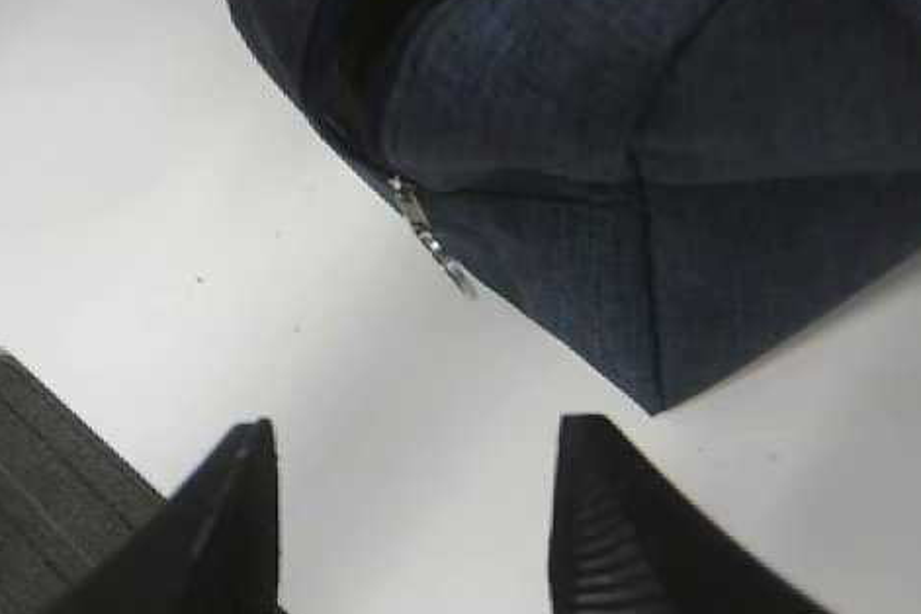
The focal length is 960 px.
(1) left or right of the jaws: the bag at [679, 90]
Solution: right
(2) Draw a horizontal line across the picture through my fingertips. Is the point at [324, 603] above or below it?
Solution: below
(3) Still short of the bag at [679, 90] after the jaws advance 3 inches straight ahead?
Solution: no
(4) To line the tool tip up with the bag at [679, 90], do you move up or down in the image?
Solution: up
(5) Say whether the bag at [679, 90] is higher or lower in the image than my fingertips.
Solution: higher
